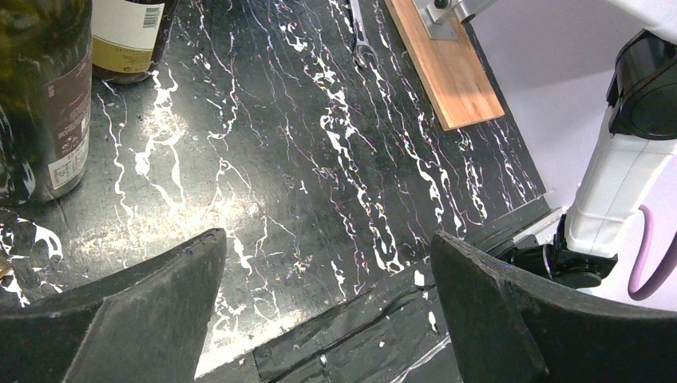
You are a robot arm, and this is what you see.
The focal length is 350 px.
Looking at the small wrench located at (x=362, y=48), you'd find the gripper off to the left in this shot.
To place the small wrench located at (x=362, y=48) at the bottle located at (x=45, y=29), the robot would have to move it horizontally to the left in the image.
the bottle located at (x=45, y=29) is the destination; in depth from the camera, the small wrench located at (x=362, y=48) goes closer
